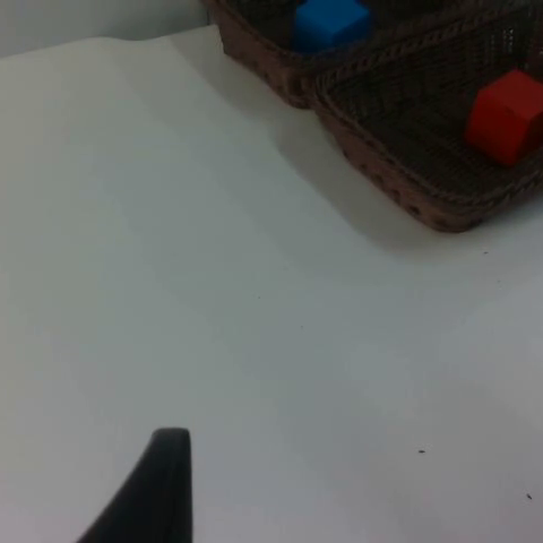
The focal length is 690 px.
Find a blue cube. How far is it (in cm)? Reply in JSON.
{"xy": [330, 20], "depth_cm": 63.2}
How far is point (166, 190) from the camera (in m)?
0.59
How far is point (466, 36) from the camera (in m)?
0.63
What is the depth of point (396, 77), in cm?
60.9
